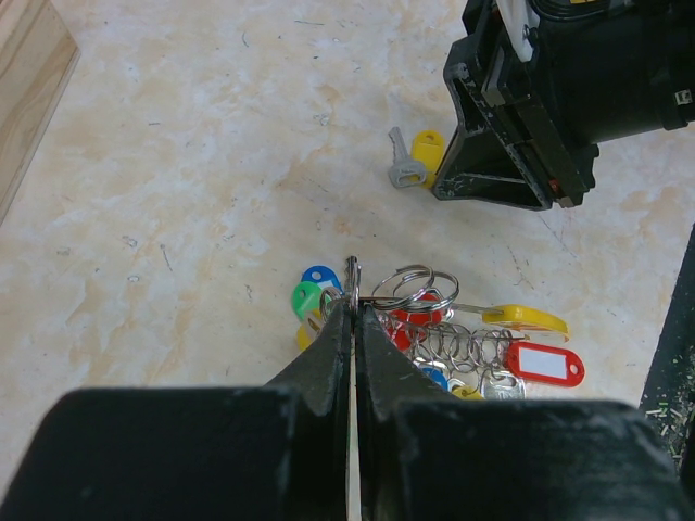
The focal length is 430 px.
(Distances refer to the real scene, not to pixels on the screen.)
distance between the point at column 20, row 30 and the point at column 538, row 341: 0.367 m.
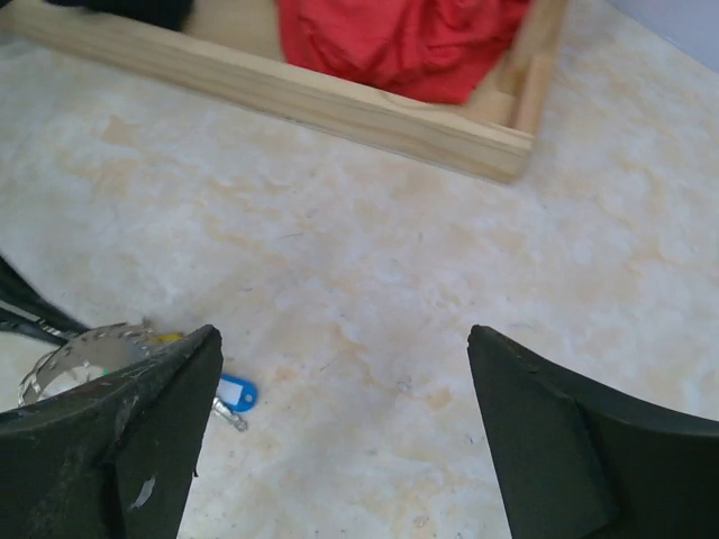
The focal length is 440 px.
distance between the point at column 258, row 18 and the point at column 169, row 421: 0.437 m.
